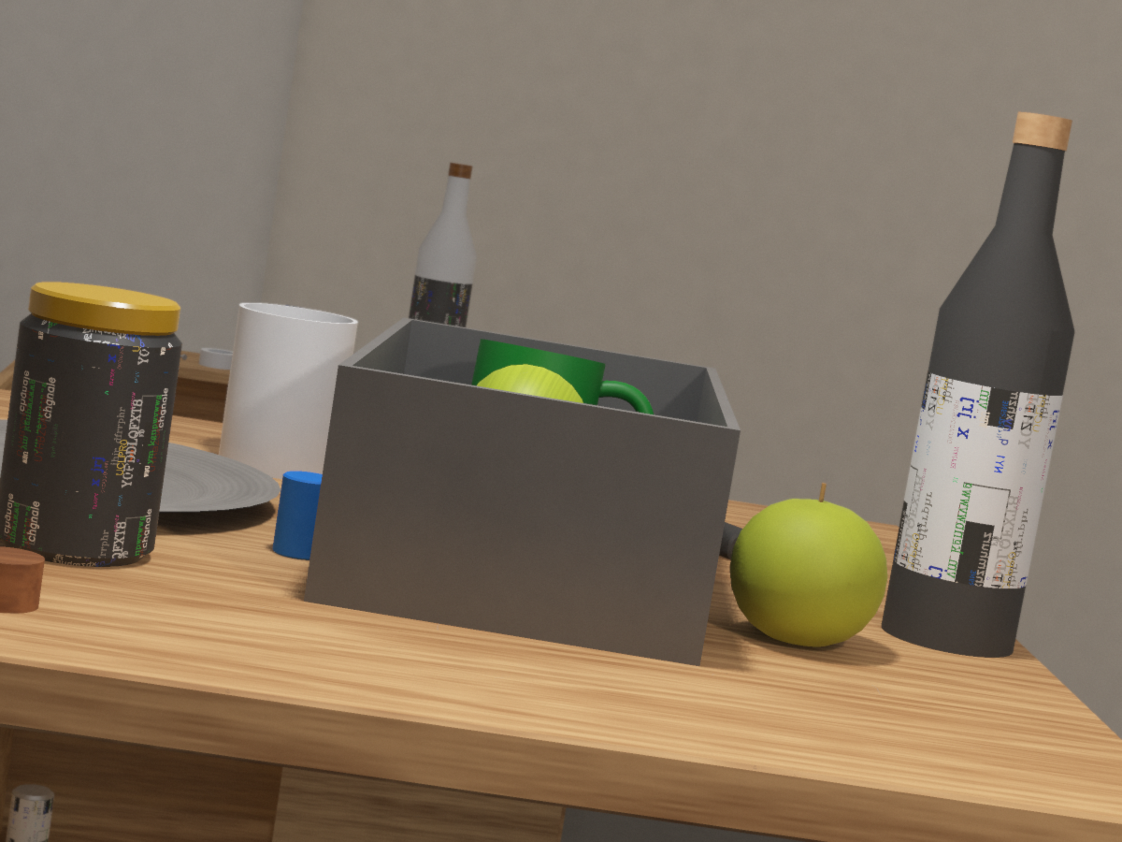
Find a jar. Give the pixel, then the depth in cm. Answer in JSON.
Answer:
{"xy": [89, 424], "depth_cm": 102.2}

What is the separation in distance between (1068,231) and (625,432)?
9.486 feet

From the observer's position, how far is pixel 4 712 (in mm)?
863

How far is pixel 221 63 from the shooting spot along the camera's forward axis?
4.826m

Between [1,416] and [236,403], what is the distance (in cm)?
18.0

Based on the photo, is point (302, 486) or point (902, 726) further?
point (302, 486)

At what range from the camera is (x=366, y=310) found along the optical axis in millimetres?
4851

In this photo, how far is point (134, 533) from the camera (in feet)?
3.433

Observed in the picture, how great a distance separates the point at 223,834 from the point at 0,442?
1668mm

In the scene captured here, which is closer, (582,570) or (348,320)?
(582,570)

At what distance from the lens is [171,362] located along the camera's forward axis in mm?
1046

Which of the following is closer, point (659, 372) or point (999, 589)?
point (999, 589)

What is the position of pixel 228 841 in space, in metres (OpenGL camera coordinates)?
(-0.456, -0.577, -2.863)

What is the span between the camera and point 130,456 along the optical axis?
40.71 inches

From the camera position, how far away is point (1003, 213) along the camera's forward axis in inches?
45.69

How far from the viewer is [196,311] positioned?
4.924 meters

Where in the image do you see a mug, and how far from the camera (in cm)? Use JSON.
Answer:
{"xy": [283, 386], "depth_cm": 135.5}

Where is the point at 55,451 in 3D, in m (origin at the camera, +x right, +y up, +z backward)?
(-0.248, -0.015, -1.023)

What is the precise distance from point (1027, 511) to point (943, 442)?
0.199 ft
